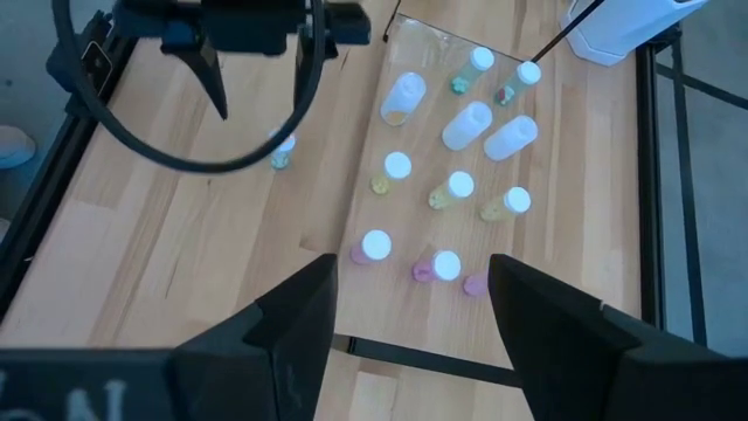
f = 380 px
lateral offset of the yellowish bottle seen at <456, 188> from the gripper fingers?
2.7 inches right
If the gripper moves 20 inches in the direction it points, is it still short of the yellowish bottle seen at <456, 188>, or not? Answer yes or no.
no
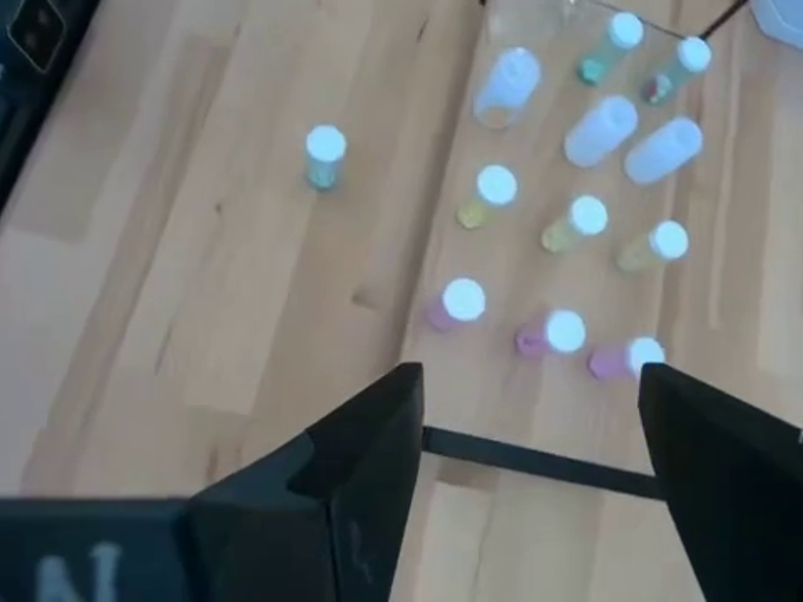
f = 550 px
lateral offset of the yellowish bottle seen at <581, 224> from the gripper fingers?
2.4 inches right
If the gripper moves 7 inches in the direction it points, is it still short of the yellowish bottle seen at <581, 224>, or not? Answer yes or no.
yes
